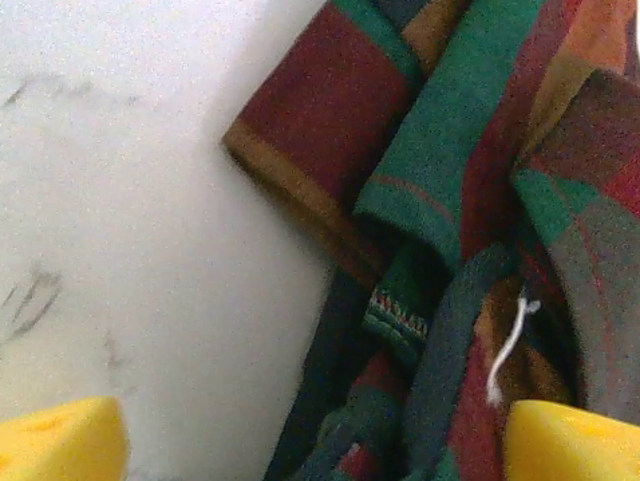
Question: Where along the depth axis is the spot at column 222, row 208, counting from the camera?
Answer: approximately 12.1 centimeters

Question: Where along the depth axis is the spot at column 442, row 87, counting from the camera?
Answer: approximately 12.5 centimeters

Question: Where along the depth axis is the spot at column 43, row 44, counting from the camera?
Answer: approximately 9.3 centimeters

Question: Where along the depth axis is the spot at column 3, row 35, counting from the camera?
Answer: approximately 8.8 centimeters

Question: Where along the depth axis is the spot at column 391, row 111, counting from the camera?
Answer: approximately 12.9 centimeters

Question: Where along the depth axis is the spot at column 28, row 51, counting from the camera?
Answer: approximately 9.1 centimeters

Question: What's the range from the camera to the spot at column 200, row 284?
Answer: approximately 11.8 centimeters

